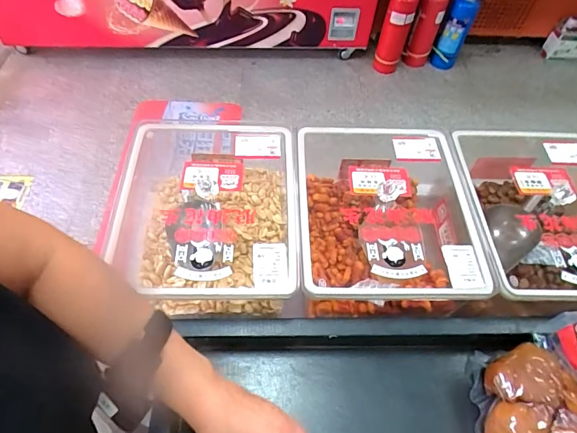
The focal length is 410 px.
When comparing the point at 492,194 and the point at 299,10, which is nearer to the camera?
the point at 492,194

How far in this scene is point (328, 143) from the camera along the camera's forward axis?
663 millimetres

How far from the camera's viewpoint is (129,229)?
2.080ft

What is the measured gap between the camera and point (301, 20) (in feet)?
5.280

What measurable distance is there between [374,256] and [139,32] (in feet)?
5.381

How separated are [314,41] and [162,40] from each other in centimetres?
67.2

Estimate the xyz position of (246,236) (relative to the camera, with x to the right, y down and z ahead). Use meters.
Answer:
(-0.065, 0.031, 0.622)

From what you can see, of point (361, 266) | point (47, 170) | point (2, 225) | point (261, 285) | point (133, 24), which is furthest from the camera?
point (133, 24)

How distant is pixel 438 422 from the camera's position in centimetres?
52.5

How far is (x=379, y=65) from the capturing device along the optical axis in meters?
1.791

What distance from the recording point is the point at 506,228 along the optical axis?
2.191ft

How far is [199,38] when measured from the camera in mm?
1782

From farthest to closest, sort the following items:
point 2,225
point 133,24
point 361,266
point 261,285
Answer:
point 133,24 → point 361,266 → point 261,285 → point 2,225

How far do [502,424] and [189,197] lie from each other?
1.717 ft

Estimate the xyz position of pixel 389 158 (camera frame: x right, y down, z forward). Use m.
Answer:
(0.173, -0.100, 0.696)

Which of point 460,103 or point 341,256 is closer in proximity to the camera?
point 341,256

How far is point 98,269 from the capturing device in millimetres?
365

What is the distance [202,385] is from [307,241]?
0.706 ft

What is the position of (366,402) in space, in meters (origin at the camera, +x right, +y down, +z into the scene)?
(0.102, 0.245, 0.540)

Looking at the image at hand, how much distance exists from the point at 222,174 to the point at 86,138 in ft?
4.266

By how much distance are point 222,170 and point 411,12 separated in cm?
132.7

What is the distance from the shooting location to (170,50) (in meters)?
1.836

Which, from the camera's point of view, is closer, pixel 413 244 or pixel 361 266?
pixel 413 244
